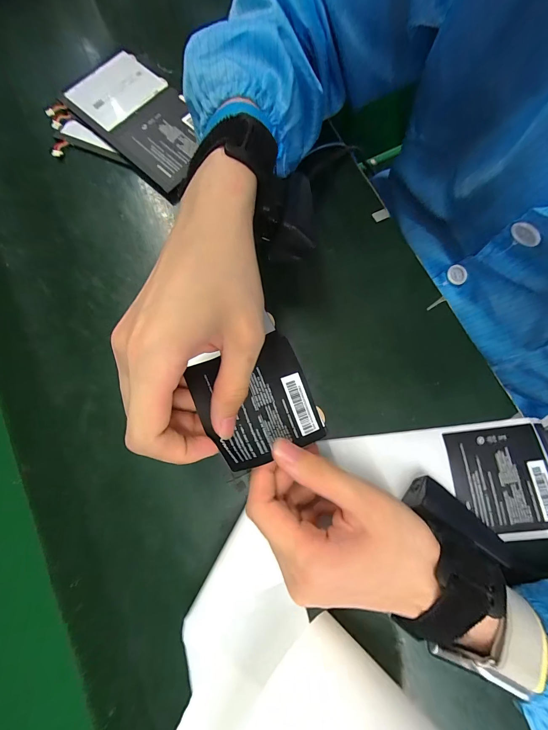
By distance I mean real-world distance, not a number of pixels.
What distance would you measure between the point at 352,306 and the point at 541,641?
0.25 metres

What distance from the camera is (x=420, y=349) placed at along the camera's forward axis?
0.28 meters

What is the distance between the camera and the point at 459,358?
0.928 ft

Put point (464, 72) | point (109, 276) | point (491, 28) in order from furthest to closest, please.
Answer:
point (109, 276) → point (464, 72) → point (491, 28)

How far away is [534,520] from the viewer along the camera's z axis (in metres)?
0.24

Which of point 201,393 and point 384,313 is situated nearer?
point 201,393

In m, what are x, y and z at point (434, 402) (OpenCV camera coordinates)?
(0.137, 0.032, 0.273)

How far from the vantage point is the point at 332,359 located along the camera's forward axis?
0.28m

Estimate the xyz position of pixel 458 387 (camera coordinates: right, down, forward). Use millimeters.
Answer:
(160, 20, 277)

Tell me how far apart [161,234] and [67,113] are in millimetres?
174

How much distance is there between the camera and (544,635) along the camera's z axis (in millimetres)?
177

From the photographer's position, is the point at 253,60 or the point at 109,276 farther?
the point at 109,276

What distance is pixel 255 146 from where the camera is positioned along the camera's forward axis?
19.0 cm

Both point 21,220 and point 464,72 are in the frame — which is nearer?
point 464,72

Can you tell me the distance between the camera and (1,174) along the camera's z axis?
0.32 m

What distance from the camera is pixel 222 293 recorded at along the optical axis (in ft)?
0.54

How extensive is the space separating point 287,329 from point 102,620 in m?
0.26

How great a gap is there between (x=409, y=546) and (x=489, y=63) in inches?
11.80

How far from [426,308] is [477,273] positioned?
2.59 inches

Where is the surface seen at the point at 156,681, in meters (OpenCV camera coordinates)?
(-0.083, 0.223, 0.224)

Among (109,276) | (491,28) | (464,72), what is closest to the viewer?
(491,28)

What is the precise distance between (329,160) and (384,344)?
0.18 metres

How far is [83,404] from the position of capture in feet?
0.89
